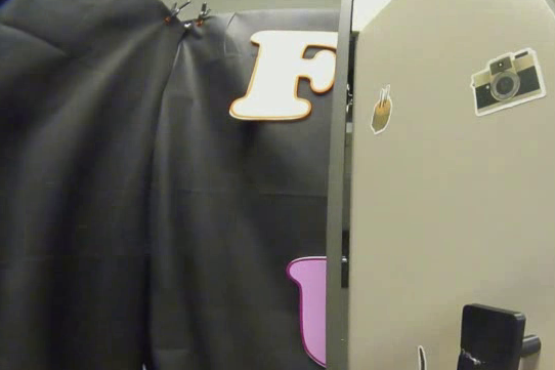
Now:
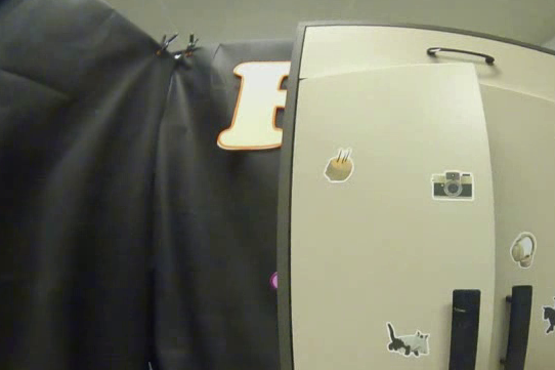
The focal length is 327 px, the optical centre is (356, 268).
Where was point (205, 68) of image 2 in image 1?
[217, 36]
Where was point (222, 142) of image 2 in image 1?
[235, 112]
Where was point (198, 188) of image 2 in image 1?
[203, 163]
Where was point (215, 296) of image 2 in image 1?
[220, 287]
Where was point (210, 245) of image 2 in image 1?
[216, 228]
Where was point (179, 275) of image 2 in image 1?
[179, 262]
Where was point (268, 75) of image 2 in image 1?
[290, 43]
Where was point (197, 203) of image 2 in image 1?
[202, 180]
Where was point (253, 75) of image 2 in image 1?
[272, 43]
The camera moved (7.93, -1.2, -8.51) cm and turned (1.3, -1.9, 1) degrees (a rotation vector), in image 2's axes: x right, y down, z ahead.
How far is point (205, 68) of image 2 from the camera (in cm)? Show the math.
Same point in image 1: (217, 36)
Lens distortion: too large to triangulate
Estimated depth ≈ 68.6 cm
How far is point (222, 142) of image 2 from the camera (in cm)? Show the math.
Same point in image 1: (235, 112)
Lens distortion: too large to triangulate
Estimated depth ≈ 70.2 cm
